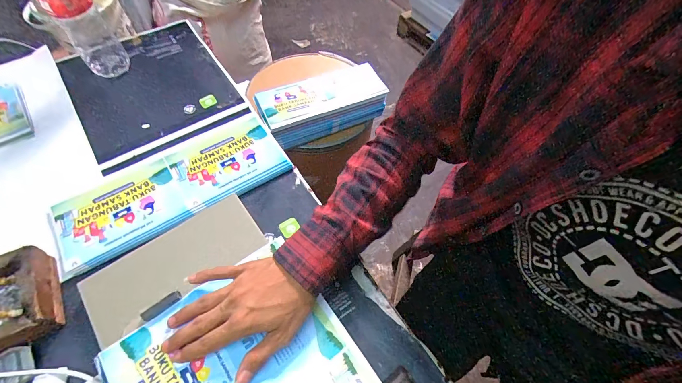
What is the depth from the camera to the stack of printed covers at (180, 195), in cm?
43.4
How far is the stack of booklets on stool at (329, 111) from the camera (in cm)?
75.3
